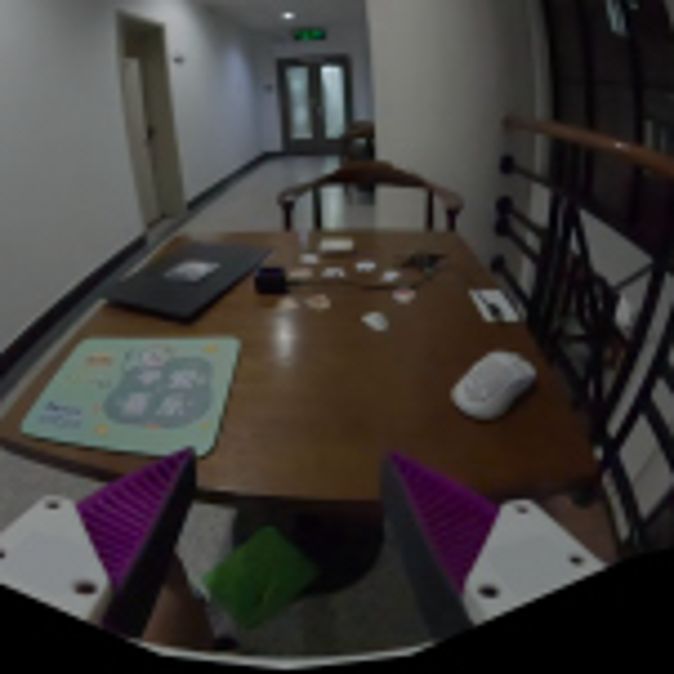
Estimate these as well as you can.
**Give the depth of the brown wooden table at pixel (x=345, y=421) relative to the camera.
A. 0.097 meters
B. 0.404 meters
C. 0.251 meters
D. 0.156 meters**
B

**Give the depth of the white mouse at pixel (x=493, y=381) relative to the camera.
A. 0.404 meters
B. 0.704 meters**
A

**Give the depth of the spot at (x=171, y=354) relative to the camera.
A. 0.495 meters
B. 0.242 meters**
A

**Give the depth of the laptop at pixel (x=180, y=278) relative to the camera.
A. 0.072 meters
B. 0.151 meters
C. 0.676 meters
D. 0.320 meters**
C

